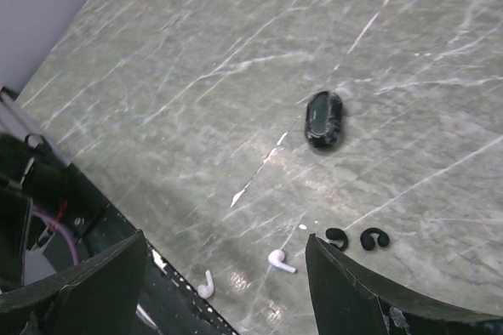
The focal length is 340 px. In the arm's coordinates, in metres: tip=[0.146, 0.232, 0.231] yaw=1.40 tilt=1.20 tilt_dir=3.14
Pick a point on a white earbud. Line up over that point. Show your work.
White earbud: pixel (277, 257)
Going straight down, the gripper lands at: (319, 276)
Error right in the image ~ -0.041 m
Error up in the image ~ 0.020 m
Image right, in the arm's axes = (cos(yaw), sin(yaw)) = (cos(1.40), sin(1.40)) = (0.170, 0.985)
Image up, in the arm's axes = (-sin(yaw), cos(yaw)) = (-0.985, 0.170)
Move = error right * image right + error up * image up = -0.041 * (0.170, 0.985) + 0.020 * (-0.985, 0.170) = (-0.027, -0.037) m
New position = tip + move = (0.146, 0.232) + (-0.027, -0.037) = (0.119, 0.195) m
Distance to move = sqrt((-0.027)**2 + (-0.037)**2) = 0.046 m
Lined up to begin with (within 0.02 m)? 0.046 >= 0.02, so no
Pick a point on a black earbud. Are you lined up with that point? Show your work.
Black earbud: pixel (368, 241)
Going straight down, the gripper lands at: (319, 276)
Error right in the image ~ 0.050 m
Error up in the image ~ 0.031 m
Image right, in the arm's axes = (cos(yaw), sin(yaw)) = (cos(1.40), sin(1.40)) = (0.170, 0.985)
Image up, in the arm's axes = (-sin(yaw), cos(yaw)) = (-0.985, 0.170)
Move = error right * image right + error up * image up = 0.050 * (0.170, 0.985) + 0.031 * (-0.985, 0.170) = (-0.022, 0.055) m
New position = tip + move = (0.146, 0.232) + (-0.022, 0.055) = (0.124, 0.287) m
Distance to move = sqrt((-0.022)**2 + 0.055**2) = 0.059 m
Lined up (within 0.02 m)? 0.059 >= 0.02, so no
